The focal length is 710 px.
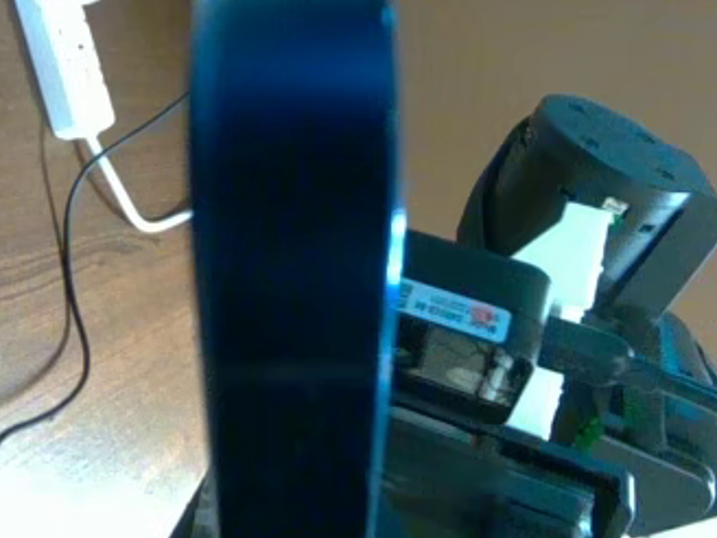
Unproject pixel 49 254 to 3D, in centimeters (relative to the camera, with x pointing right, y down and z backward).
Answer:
(-23.1, -1.1, -51.2)

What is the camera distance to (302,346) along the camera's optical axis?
1.88 inches

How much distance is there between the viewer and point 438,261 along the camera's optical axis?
0.530 feet

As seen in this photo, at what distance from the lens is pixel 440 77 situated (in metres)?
0.889

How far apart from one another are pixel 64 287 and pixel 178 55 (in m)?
0.352

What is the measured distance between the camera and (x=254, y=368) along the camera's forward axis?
48 millimetres

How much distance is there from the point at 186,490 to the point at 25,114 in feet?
1.152

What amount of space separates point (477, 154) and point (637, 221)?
682 millimetres

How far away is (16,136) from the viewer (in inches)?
19.63

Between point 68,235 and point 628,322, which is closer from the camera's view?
point 628,322

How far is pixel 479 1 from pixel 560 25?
0.328ft

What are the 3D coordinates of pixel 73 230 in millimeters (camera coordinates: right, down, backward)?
(-226, -30, -544)

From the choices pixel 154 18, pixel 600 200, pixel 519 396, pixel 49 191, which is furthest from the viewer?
pixel 154 18

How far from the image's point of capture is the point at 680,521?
10.92 inches

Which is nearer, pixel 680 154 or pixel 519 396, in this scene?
pixel 519 396

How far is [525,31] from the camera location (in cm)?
85.5

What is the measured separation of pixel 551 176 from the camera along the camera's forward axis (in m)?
0.227

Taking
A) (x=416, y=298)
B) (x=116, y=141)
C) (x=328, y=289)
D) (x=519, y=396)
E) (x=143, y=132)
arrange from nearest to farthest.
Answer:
(x=328, y=289)
(x=416, y=298)
(x=519, y=396)
(x=116, y=141)
(x=143, y=132)

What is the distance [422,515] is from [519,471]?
1.13 inches

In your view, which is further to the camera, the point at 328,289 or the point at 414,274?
the point at 414,274

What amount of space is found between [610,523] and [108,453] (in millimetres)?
433

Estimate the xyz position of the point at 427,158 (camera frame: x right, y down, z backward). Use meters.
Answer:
(0.086, -0.142, -0.910)

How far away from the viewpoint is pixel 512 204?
238mm
